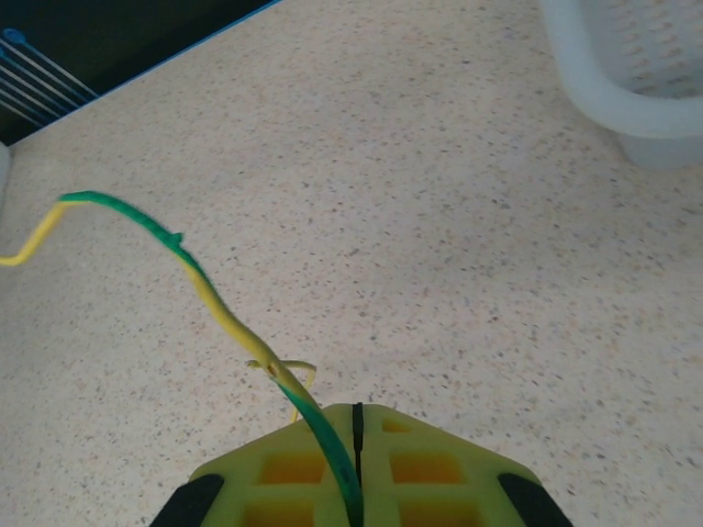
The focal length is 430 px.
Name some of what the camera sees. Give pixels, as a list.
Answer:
- yellow-green cable (210, 290)

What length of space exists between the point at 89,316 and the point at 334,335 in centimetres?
25.9

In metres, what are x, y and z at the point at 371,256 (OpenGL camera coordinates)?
(0.013, 0.008, -0.289)

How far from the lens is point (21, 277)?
0.466m

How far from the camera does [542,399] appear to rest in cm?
22.1

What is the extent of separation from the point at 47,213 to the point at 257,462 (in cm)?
54.0

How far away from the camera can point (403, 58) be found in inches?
12.95

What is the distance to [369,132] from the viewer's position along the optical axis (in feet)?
1.053

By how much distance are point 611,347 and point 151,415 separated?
0.317 m

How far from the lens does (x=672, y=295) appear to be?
210 mm

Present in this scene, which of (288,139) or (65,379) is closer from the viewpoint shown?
(288,139)

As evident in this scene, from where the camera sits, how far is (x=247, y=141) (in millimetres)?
375

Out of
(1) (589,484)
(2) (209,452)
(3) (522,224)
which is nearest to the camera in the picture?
(1) (589,484)

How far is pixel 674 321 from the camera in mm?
207

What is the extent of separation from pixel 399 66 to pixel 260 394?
10.35 inches

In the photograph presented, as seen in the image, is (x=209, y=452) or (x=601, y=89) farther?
(x=209, y=452)

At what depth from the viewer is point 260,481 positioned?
65mm

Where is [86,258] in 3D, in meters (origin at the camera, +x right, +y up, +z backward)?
(-0.266, 0.009, -0.426)
